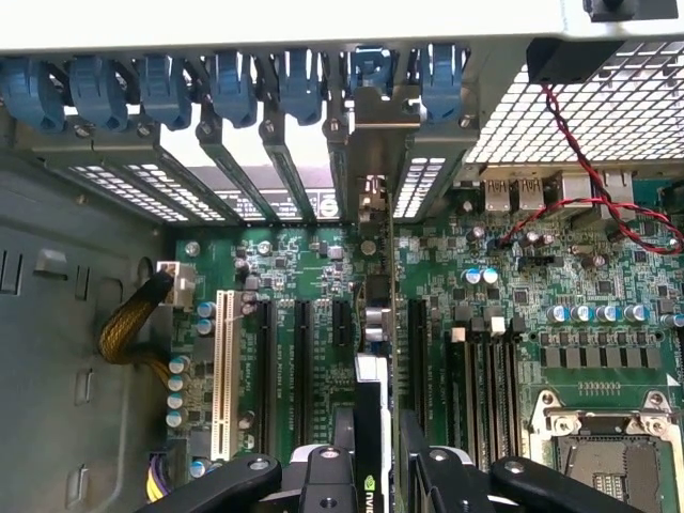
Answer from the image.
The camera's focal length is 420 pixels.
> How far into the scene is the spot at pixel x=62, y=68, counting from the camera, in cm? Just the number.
12.3
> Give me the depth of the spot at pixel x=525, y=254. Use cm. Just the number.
23.1
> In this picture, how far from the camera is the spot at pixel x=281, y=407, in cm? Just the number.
22.5
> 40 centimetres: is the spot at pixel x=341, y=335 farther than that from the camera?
no
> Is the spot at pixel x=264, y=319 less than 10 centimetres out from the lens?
no
